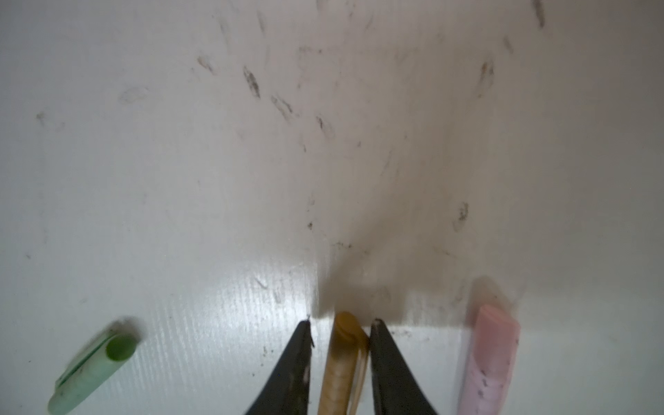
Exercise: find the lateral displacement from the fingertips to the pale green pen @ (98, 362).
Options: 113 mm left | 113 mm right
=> 113 mm left
